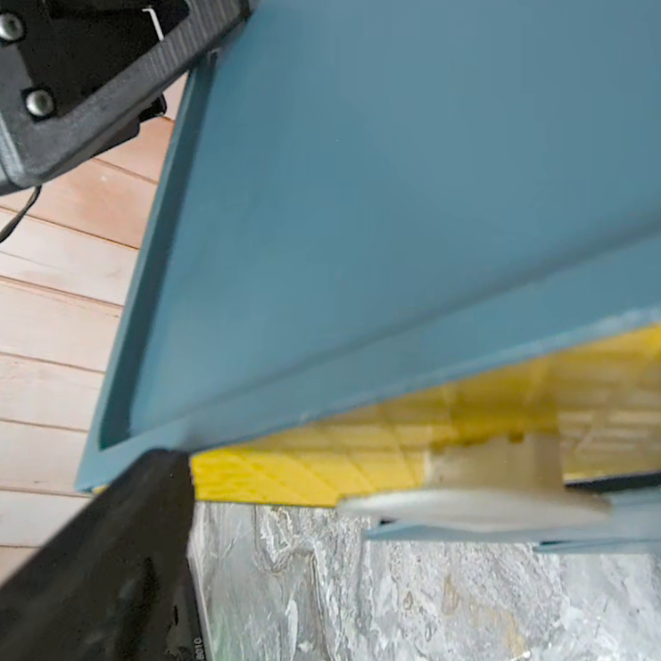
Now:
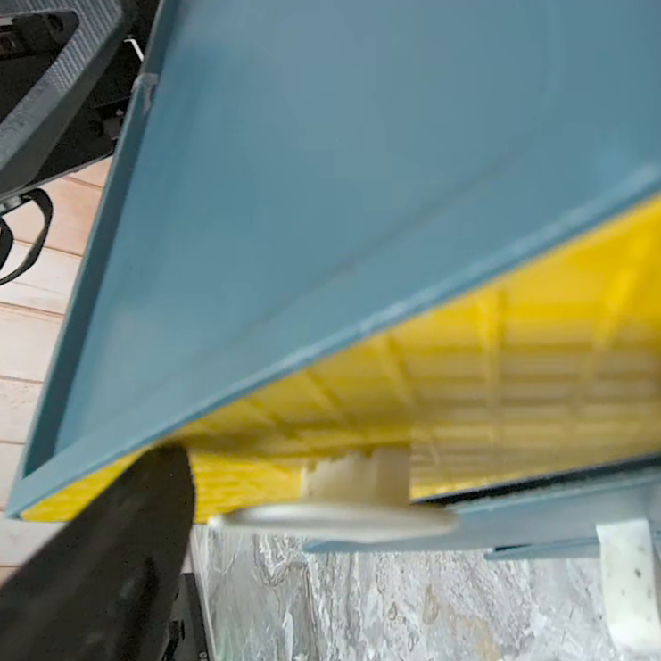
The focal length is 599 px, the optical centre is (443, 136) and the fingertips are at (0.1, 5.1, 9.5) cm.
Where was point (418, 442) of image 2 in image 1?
[577, 428]
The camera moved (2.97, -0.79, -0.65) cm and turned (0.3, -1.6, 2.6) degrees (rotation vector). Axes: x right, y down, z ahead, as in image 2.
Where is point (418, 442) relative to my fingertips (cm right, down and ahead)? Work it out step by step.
Match in image 1: (577, 428)
Lens distortion: small
With the camera's turn undone = (577, 428) rotated by (-0.3, 1.6, -2.6) degrees = (608, 427)
Disparity in x = 608 − 418 = 190 px
Pixels from centre = 608 − 443 = 165 px
Depth = (focal length × move right − pixels from centre × move ahead) ÷ disparity = (599 × 2.97 − 165 × (-0.65)) ÷ 190 = (1779.03 − (-107.25)) ÷ 190 = 1886.28 ÷ 190 = 9.9 cm
Right of the camera ≈ -0.4 cm
Down from the camera ≈ 4.8 cm
Offset = (right, down, depth) − fingertips = (-0.4, 4.8, 9.9) − (0.1, 5.1, 9.5) = (-0.5, -0.3, 0.4) cm
Between the fingers? maybe
